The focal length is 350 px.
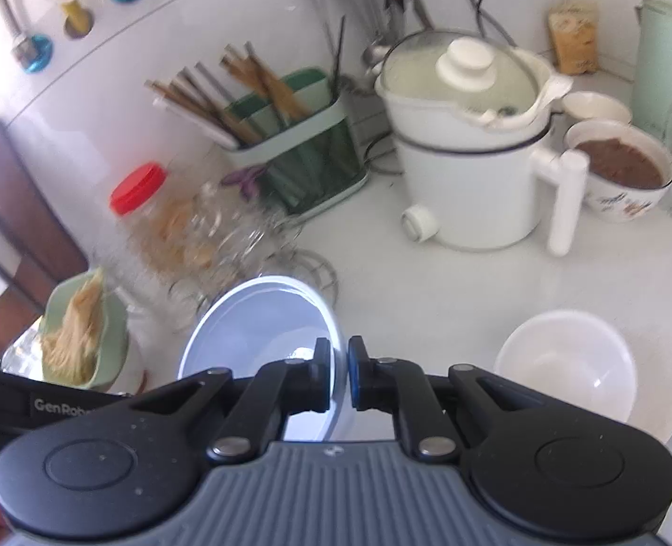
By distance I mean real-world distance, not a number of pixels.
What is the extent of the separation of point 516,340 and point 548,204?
216 mm

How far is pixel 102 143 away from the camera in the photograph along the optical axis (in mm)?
390

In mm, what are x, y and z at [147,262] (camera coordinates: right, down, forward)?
(-218, -11, 363)

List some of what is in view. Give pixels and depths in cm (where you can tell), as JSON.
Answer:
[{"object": "white lidded pot", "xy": [467, 154], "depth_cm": 26.8}, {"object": "mint kettle", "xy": [670, 64]}, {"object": "chopstick holder", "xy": [292, 145], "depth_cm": 40.6}]

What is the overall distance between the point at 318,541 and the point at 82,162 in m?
0.546

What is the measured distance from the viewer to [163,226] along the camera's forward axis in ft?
1.259

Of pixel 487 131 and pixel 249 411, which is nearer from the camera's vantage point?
pixel 249 411

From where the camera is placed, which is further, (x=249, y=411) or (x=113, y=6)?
(x=113, y=6)

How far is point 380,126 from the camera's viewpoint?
0.560 meters

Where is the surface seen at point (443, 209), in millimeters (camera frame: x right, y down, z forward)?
(108, -63, 336)

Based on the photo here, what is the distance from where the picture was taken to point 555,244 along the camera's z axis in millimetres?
296

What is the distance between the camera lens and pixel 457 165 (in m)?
0.280

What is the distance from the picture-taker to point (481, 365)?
284 millimetres

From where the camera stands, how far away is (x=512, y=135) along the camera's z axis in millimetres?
247

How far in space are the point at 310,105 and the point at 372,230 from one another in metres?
0.181

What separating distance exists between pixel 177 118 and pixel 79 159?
0.533 feet

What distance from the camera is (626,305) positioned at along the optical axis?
10.12 inches

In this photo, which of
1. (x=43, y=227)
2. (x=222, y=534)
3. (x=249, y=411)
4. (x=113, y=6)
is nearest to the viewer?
(x=222, y=534)
